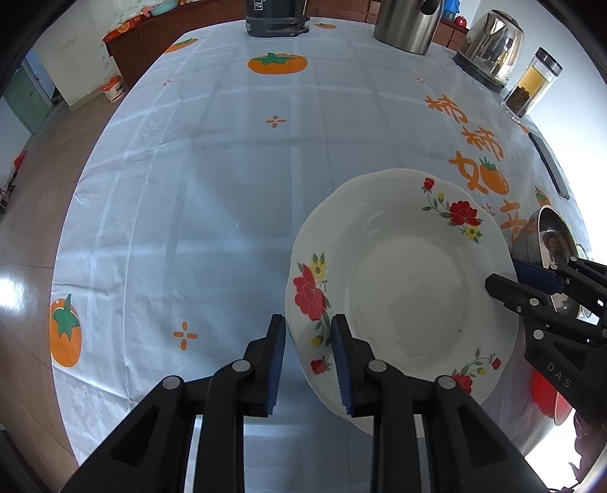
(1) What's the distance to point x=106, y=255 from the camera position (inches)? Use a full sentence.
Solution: In camera coordinates, point x=106, y=255 has a depth of 6 inches.
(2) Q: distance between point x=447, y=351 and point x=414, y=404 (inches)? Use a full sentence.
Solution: The vector from point x=447, y=351 to point x=414, y=404 has a length of 4 inches.
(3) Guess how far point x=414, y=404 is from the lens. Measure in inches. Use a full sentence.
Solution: The camera is separated from point x=414, y=404 by 2 inches.
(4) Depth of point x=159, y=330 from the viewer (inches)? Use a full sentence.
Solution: Relative to the camera, point x=159, y=330 sits at a depth of 6 inches.
